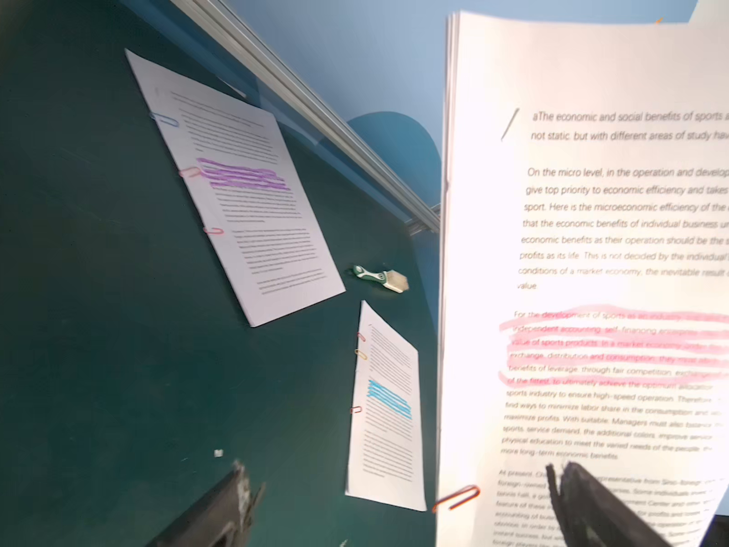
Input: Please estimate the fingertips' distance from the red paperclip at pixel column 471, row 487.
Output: Measured from the fingertips, the red paperclip at pixel column 471, row 487 is 9.8 cm away.
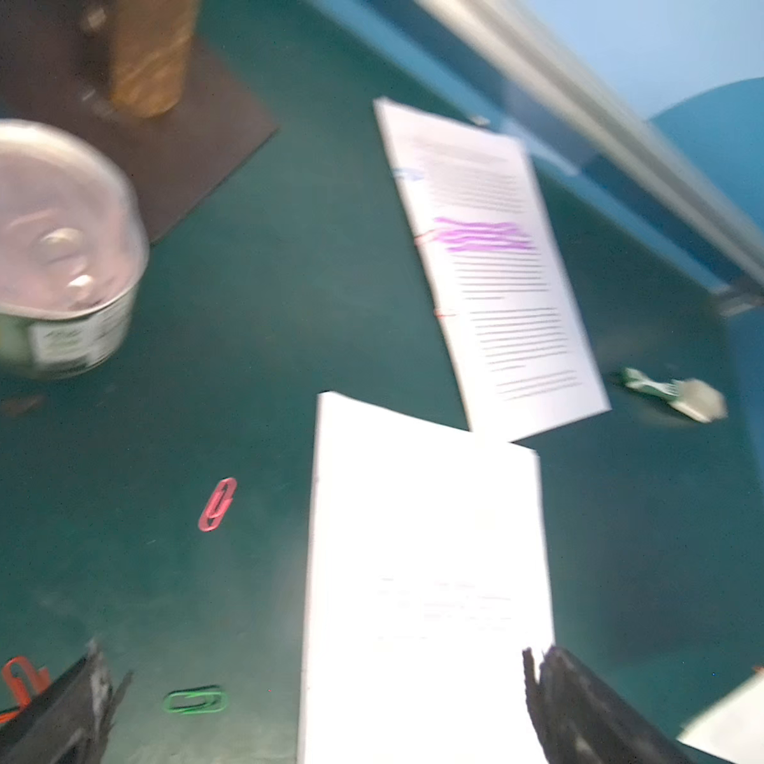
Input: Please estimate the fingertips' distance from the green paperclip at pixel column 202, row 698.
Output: Measured from the fingertips, the green paperclip at pixel column 202, row 698 is 14.6 cm away.
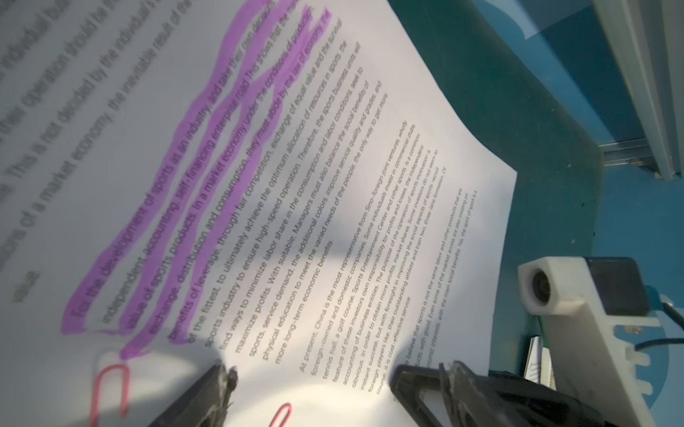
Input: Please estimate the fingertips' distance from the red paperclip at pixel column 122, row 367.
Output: Measured from the fingertips, the red paperclip at pixel column 122, row 367 is 7.5 cm away.
